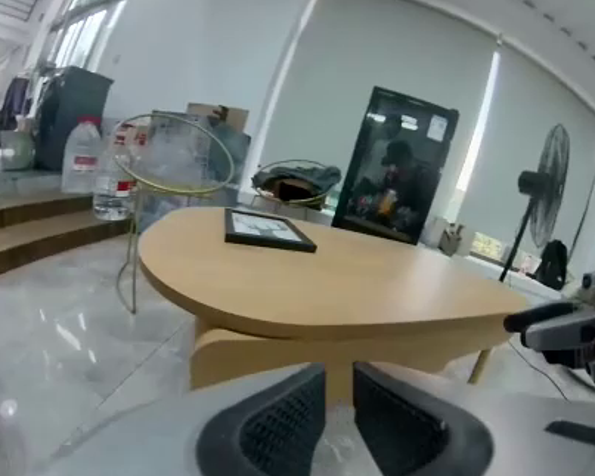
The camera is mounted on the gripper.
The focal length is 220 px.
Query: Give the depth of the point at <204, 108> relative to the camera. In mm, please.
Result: Around 1728 mm
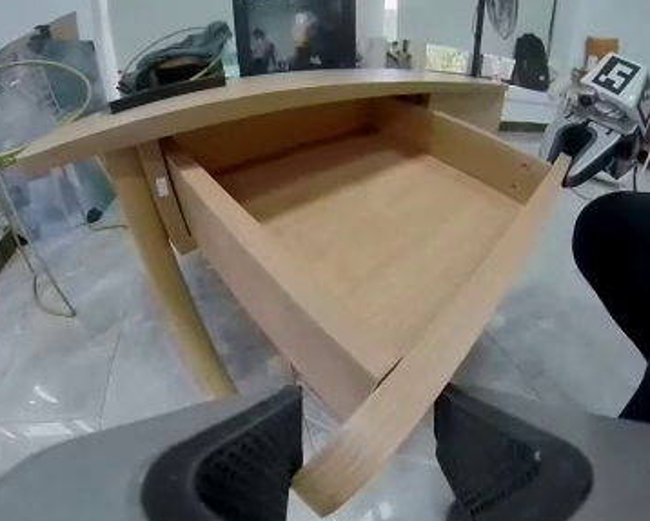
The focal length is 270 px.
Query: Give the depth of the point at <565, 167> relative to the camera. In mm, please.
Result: Around 242 mm
